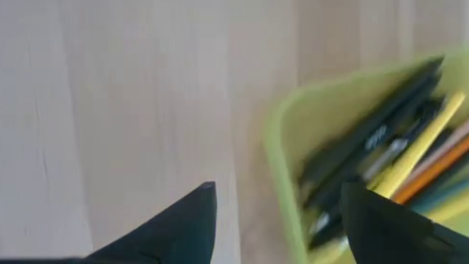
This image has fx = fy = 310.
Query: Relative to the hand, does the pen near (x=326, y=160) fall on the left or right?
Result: right
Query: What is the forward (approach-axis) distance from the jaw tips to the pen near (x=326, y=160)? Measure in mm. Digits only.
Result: 95
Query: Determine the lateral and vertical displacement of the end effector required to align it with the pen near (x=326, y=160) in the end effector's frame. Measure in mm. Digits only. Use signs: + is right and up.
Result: [45, -25]
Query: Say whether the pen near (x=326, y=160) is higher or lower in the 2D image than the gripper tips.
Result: higher
